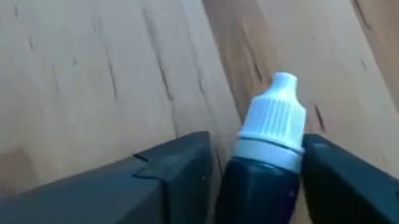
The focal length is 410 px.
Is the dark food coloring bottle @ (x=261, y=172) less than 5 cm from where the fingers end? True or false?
true

